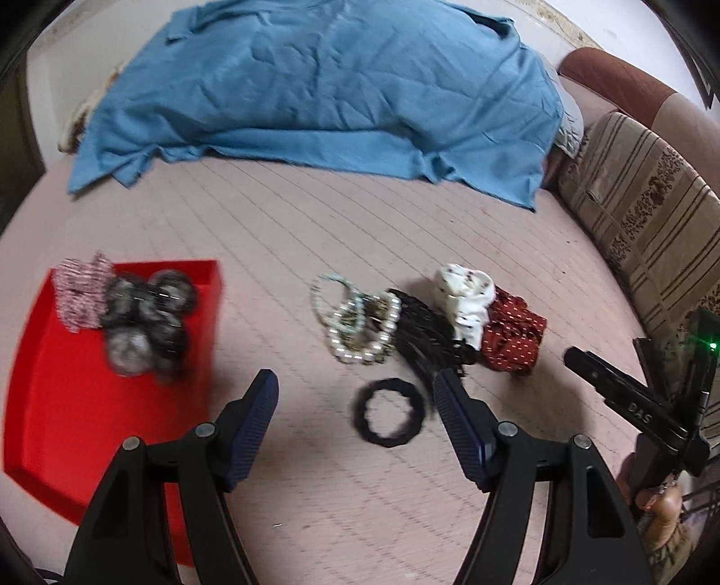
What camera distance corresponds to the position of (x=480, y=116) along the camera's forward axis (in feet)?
1.306

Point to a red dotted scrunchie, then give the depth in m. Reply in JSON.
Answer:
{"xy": [513, 338], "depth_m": 0.230}

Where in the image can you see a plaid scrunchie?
[81, 293]

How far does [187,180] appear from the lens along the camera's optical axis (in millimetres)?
332

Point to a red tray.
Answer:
[41,419]

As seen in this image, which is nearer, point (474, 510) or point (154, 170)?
point (474, 510)

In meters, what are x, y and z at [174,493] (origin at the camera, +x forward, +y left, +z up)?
(0.127, 0.128, -0.135)

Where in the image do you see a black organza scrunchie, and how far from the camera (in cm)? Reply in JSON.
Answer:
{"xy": [149, 320], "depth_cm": 15.6}

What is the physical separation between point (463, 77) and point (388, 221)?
1.027 feet

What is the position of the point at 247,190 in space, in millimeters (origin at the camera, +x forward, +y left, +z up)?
(331, 148, 150)

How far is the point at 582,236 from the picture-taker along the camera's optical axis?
46.0 centimetres

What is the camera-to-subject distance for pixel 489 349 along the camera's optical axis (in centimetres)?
23.1

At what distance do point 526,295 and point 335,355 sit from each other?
0.256 m

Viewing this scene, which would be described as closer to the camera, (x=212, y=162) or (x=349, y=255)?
(x=349, y=255)

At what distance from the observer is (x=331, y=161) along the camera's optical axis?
1.307ft

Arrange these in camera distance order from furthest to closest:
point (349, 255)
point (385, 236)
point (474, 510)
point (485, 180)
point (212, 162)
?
point (485, 180)
point (212, 162)
point (385, 236)
point (349, 255)
point (474, 510)

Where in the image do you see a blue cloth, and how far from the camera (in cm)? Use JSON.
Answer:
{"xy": [315, 86], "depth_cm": 33.2}

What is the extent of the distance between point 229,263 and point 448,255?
25.0cm

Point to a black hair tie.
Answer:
[389, 419]

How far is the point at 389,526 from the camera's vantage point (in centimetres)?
14.8

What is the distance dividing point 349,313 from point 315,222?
131 mm

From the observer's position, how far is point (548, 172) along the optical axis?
546 millimetres

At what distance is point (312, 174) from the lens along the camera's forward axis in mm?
375
